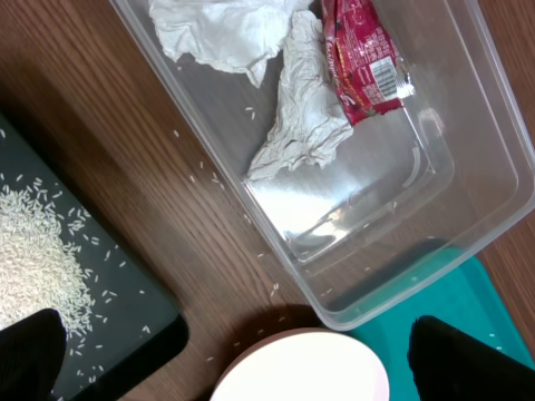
How far must the end effector move forward until its tips are level with the red wrapper at (x=362, y=55) in inches? A rough figure will do. Answer: 9 inches
The teal tray at (x=458, y=300): nearer than 20 inches to the end effector's fingertips? Answer: yes
The red wrapper at (x=362, y=55) — how much sideways and how much up or down to line up in inches? A rough figure will do. Answer: right by 4 inches, up by 2 inches
